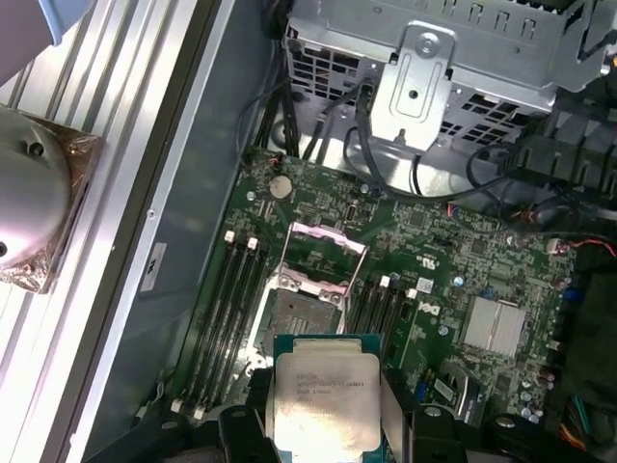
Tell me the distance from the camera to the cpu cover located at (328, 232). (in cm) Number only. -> 28.6
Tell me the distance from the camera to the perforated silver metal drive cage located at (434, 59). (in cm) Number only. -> 26.2
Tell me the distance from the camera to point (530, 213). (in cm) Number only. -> 32.7
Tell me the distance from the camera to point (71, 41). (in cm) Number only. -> 38.0
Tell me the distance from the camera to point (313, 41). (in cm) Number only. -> 26.7
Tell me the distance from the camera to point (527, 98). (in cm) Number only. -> 26.2
